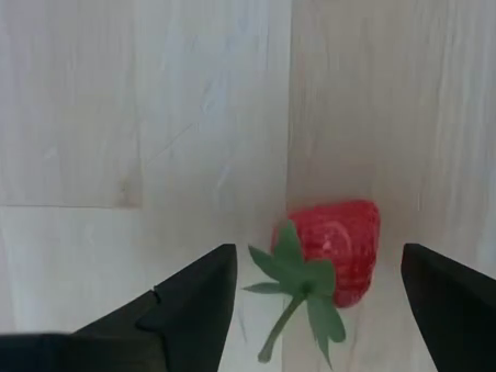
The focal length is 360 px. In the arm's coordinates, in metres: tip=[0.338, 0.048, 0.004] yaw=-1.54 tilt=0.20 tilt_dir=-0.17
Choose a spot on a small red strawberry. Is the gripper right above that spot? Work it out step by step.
Small red strawberry: at (336, 247)
Going straight down, the gripper lands at: (323, 262)
Gap right in the image ~ 0.002 m
Gap up in the image ~ 0.007 m
Image right, in the arm's axes = (cos(yaw), sin(yaw)) = (cos(-1.54), sin(-1.54)) = (0.031, -1.000)
Image up, in the arm's axes = (-sin(yaw), cos(yaw)) = (1.000, 0.031)
Move = gap right * image right + gap up * image up = 0.002 * (0.031, -1.000) + 0.007 * (1.000, 0.031) = (0.007, -0.002) m
New position = tip + move = (0.338, 0.048) + (0.007, -0.002) = (0.345, 0.046) m
Length of the move = sqrt(0.007**2 + (-0.002)**2) = 0.007 m
Lined up (within 0.02 m)? 0.007 < 0.02, so yes
